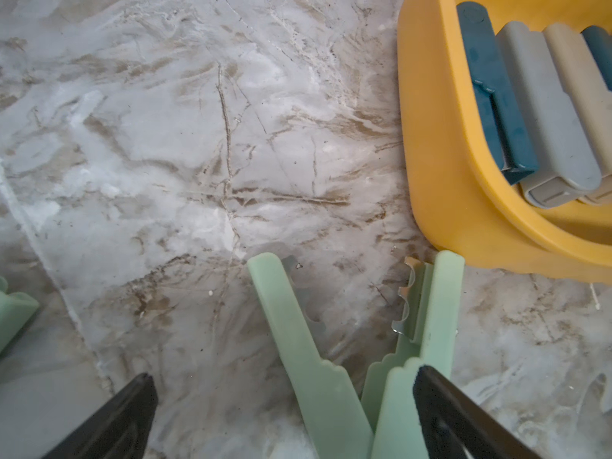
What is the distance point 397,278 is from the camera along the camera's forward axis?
0.168 m

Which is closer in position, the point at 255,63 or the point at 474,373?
the point at 474,373

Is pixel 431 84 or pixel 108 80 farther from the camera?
pixel 108 80

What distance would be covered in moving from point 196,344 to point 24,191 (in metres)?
0.132

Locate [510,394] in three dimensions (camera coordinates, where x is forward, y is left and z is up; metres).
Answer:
(0.160, -0.118, -0.090)

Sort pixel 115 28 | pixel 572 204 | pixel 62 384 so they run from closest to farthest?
pixel 62 384, pixel 115 28, pixel 572 204

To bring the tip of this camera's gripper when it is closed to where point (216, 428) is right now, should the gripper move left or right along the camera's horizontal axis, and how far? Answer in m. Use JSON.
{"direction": "left", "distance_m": 0.035}

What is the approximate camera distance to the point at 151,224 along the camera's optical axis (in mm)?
145

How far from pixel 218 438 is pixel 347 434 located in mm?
63

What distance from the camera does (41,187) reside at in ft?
0.452

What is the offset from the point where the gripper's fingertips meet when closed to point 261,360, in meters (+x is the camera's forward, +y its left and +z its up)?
(0.043, 0.015, -0.013)

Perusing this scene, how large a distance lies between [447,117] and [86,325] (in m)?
0.205

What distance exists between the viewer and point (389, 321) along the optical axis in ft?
0.519

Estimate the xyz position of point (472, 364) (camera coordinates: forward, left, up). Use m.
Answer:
(0.160, -0.097, -0.075)

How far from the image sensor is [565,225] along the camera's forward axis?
0.200 meters

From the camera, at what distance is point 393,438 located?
0.113 meters

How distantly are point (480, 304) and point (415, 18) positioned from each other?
0.175m

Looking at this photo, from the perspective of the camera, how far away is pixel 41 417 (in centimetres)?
10.6

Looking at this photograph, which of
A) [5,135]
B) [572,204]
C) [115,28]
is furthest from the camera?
[572,204]

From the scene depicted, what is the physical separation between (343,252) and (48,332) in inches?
6.55

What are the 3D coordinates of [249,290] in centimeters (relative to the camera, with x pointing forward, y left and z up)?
(14.6, 3.3, -3.3)

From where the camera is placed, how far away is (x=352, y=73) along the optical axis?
216 millimetres

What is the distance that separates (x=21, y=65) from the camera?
0.158 m

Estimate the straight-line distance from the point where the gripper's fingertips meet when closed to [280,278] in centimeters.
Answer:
5.6

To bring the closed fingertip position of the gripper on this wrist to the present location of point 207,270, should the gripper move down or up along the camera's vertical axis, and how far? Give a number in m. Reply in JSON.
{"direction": "up", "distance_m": 0.031}

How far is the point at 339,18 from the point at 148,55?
6.29 inches

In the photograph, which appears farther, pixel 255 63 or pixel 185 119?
pixel 255 63
